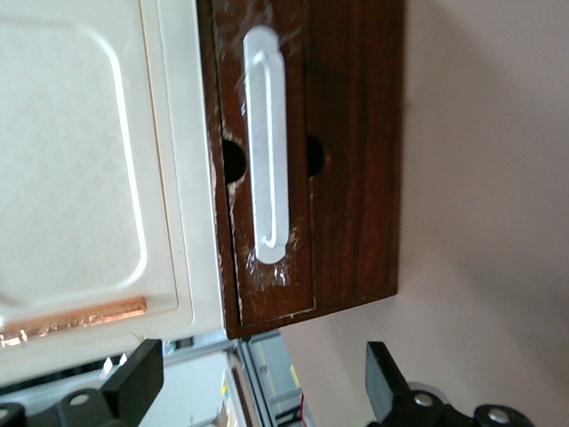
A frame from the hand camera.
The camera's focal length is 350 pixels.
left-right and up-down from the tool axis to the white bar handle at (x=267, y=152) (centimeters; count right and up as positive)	-0.4, 8.6
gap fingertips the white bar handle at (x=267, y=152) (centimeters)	17.8
